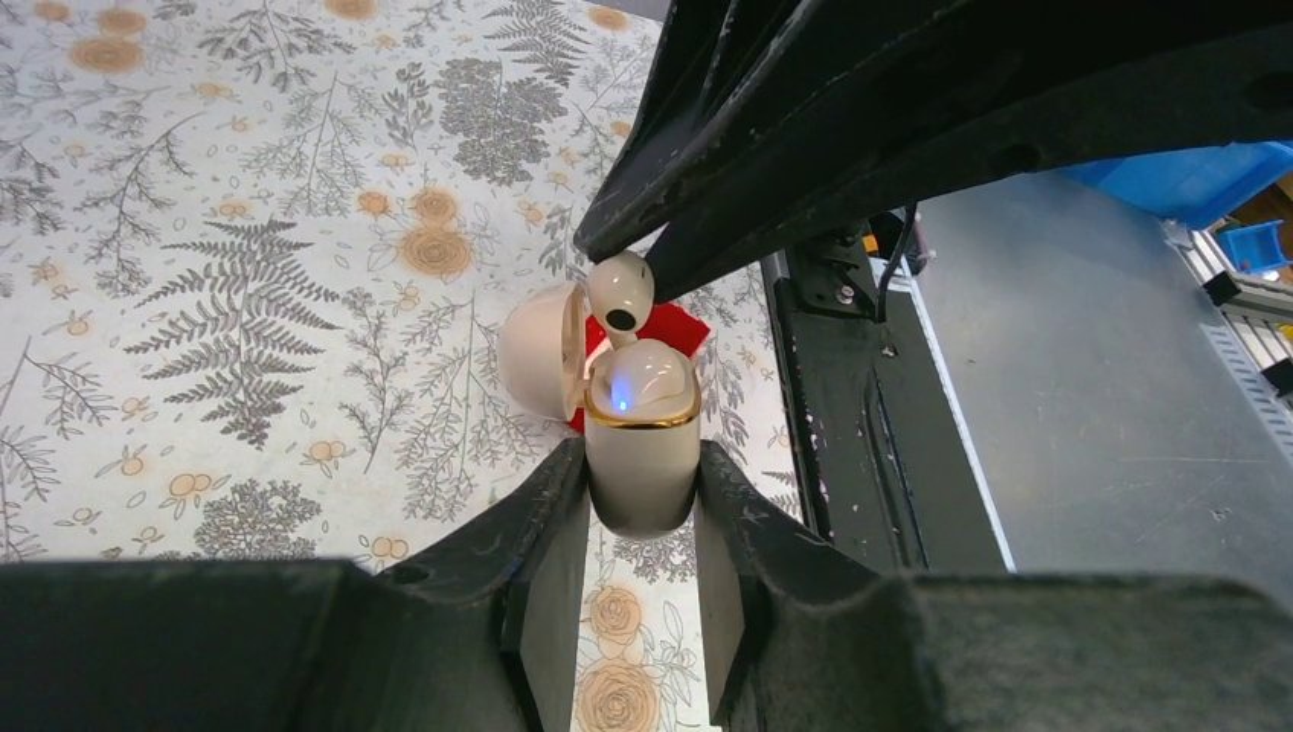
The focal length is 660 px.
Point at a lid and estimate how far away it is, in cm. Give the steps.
Location: (540, 339)
Edge pixels: (542, 292), (542, 415)
Apparent size = 415 − 292 = 123 px
Physical size ≈ 2.3 cm
Distance = focal length × physical size ÷ apparent size = 660 × 2.3 ÷ 123 = 12.3 cm
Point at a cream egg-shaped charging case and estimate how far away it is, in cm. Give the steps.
Location: (635, 389)
Edge pixels: (539, 292), (691, 504)
Apparent size = √((691 − 539)² + (504 − 292)²) = 261 px
Physical size ≈ 4.9 cm
Distance = focal length × physical size ÷ apparent size = 660 × 4.9 ÷ 261 = 12.4 cm
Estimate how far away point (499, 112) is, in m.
0.521
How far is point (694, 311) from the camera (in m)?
0.460
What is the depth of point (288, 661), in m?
0.032
